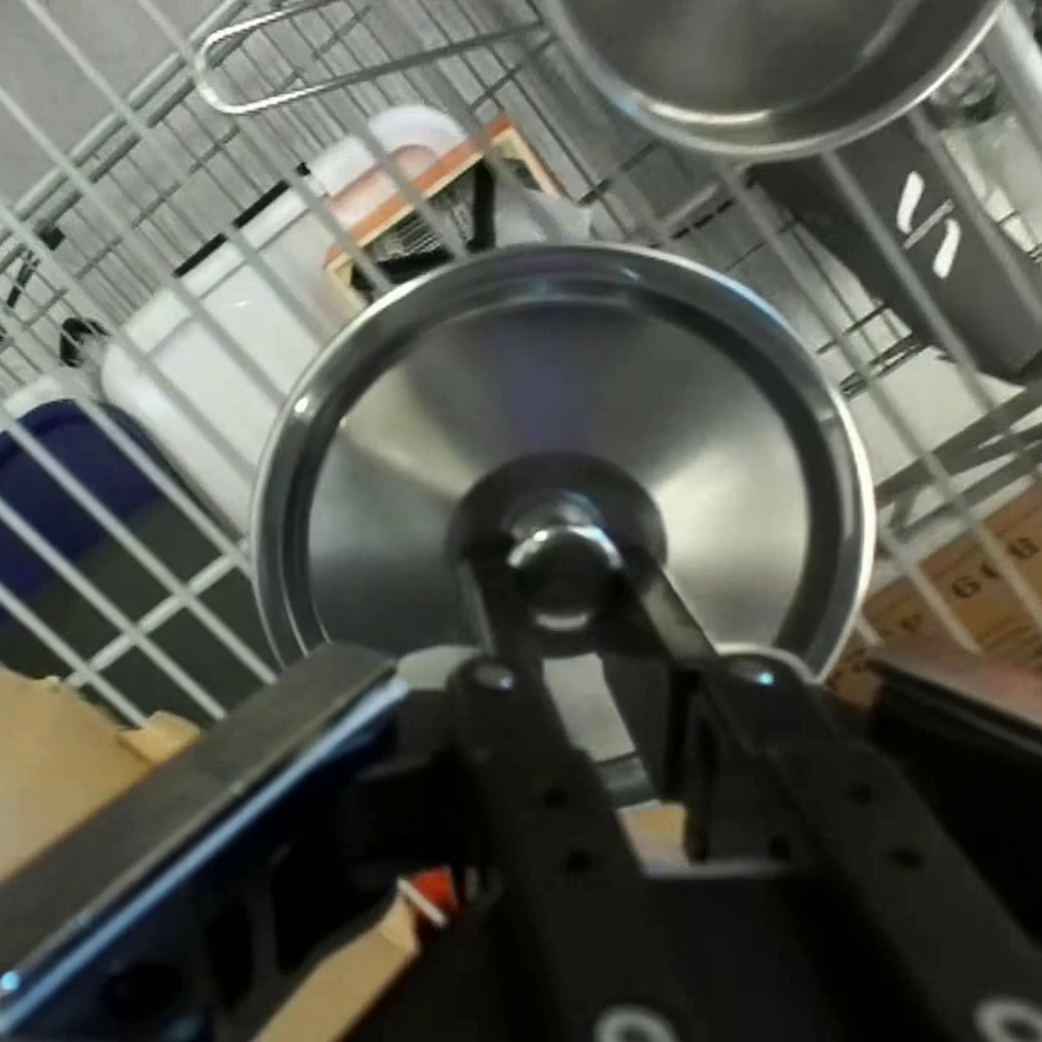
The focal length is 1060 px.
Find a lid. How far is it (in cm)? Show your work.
Position in the image: (575, 374)
Edges: (268, 449), (866, 462)
Size in pixels = sqrt((866 - 268)^2 + (462 - 449)^2) = 598 px
Actual size: about 10.6 cm
Distance from the camera = focal length * actual size / size in pixels = 1060 * 10.6 / 598 = 18.8 cm
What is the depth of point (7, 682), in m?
0.303
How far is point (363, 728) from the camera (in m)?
0.119
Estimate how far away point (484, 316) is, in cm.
18.5
